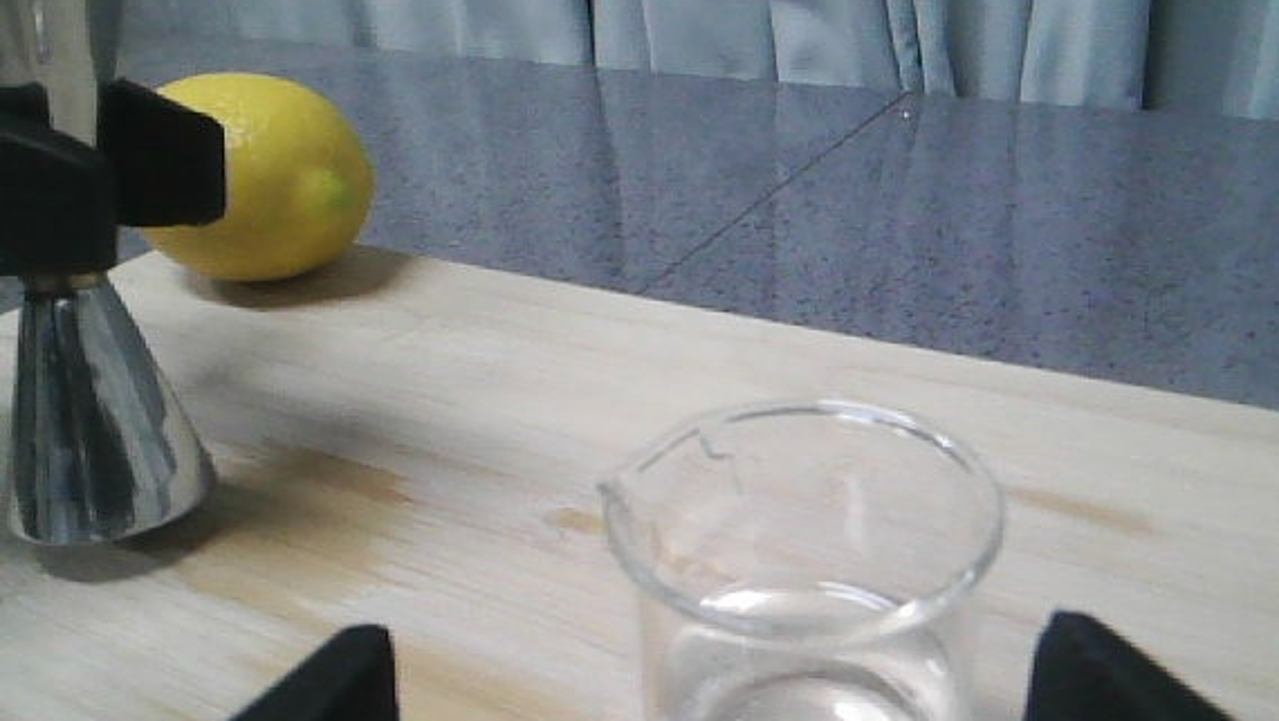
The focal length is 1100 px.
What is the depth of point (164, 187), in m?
0.225
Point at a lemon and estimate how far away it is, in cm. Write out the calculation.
Location: (297, 162)
Opposite edges: (250, 280), (273, 77)
Size in the image = sqrt((273 - 250)^2 + (280 - 77)^2) = 204 px
Physical size ≈ 6.1 cm
Depth = focal length * physical size / size in the image = 1100 * 6.1 / 204 = 32.9 cm
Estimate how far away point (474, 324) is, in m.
0.321
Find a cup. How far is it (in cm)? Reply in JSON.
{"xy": [804, 544], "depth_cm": 15.3}
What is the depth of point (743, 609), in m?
0.148
